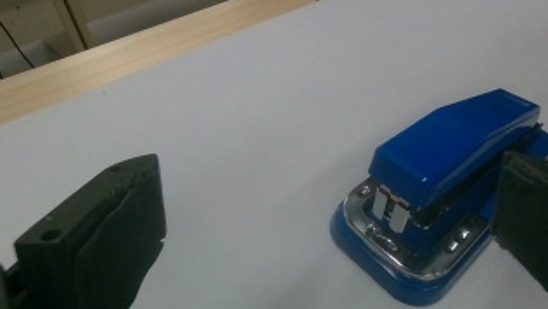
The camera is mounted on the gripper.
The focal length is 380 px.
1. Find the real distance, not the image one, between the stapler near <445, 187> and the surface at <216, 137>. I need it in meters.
~0.137 meters.
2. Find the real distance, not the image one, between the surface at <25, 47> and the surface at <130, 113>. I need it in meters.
~1.184 meters.
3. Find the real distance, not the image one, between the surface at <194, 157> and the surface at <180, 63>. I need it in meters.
~0.103 meters.
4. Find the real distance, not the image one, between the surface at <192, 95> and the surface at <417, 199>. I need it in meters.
~0.177 meters.
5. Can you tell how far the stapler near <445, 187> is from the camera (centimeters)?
~13.1 centimeters.
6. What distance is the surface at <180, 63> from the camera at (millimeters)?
~286 millimeters.
